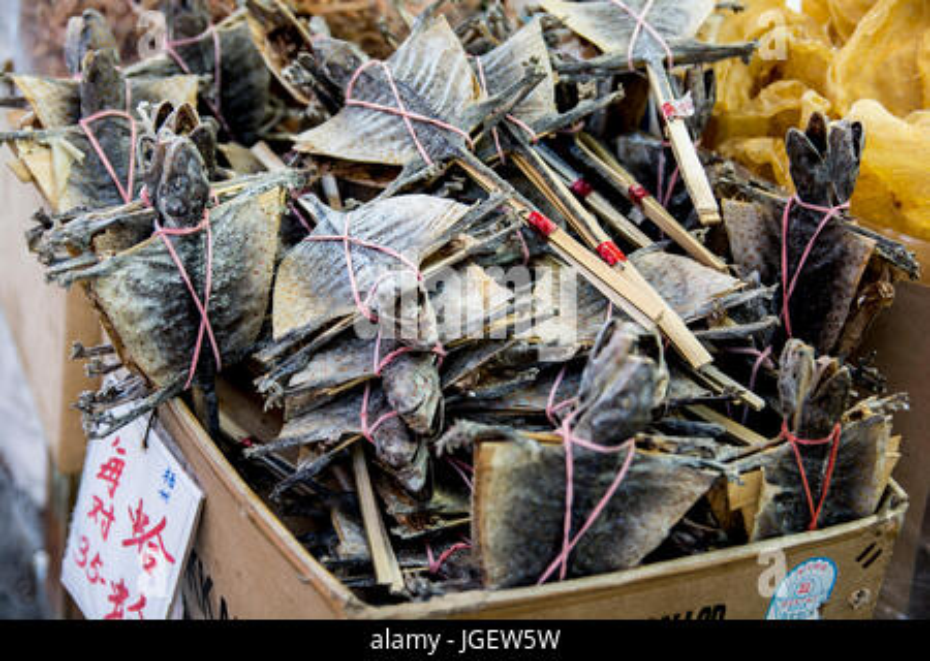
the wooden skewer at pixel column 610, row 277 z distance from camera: 0.716 m.
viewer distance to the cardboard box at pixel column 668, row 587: 0.617 m.
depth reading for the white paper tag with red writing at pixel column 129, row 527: 0.736 m.
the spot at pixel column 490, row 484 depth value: 0.597 m.
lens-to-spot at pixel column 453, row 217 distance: 0.698 m.
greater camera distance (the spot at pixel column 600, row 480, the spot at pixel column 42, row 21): The spot at pixel column 42, row 21.
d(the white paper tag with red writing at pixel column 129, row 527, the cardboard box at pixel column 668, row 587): 0.305 m.
